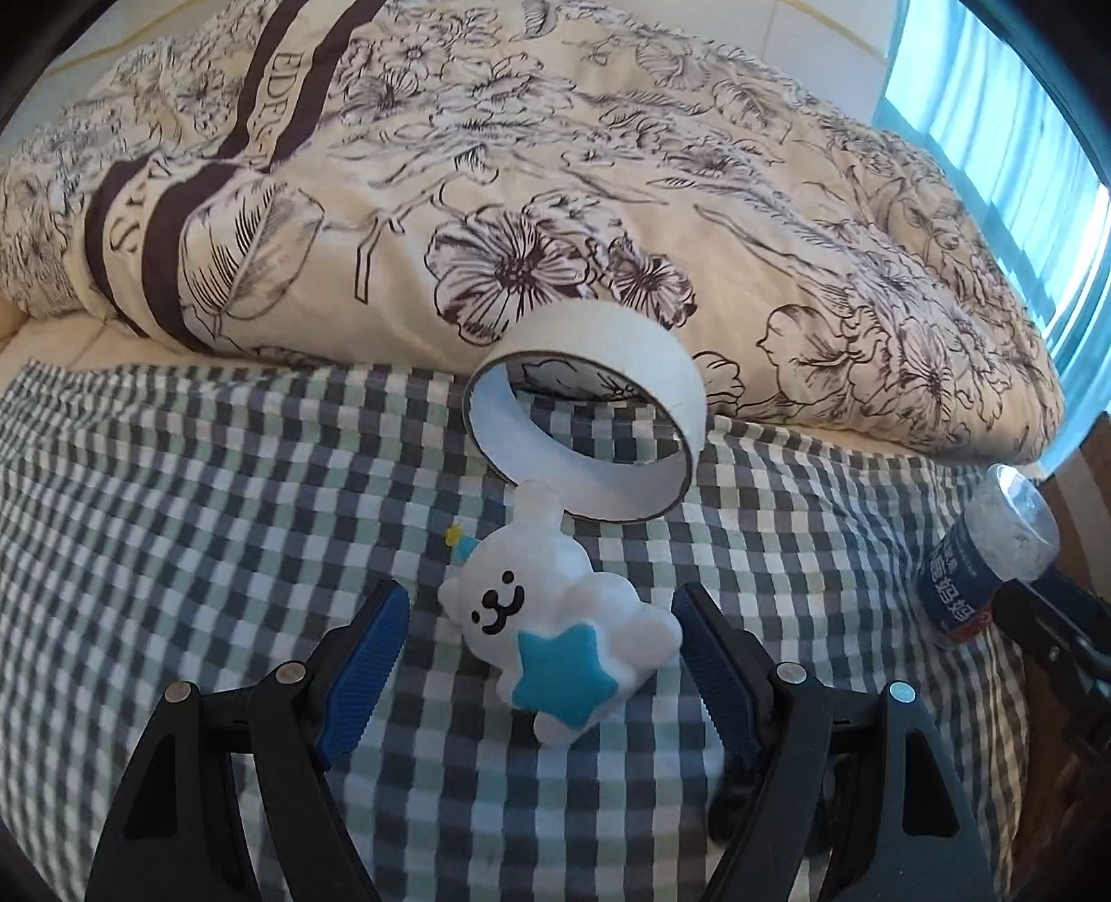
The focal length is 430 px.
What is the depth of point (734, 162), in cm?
23.7
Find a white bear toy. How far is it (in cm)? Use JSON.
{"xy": [573, 640], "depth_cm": 9.2}
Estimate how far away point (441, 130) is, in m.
0.24
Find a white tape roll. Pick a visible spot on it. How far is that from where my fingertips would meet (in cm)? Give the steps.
Where the fingertips would meet: at (537, 587), depth ≈ 13.1 cm
White tape roll: at (623, 343), depth ≈ 11.2 cm
Forward = object depth - fingertip depth = 11.2 - 13.1 = -1.9 cm
Right of the fingertips ≈ 2.3 cm
Down from the fingertips ≈ -7.1 cm
Straight-line distance = sqrt(forward^2 + right^2 + down^2) = sqrt((-1.9)^2 + 2.3^2 + (-7.1)^2) = 7.7 cm
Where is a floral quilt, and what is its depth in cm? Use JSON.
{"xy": [295, 180], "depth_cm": 17.0}
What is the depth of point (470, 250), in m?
0.16
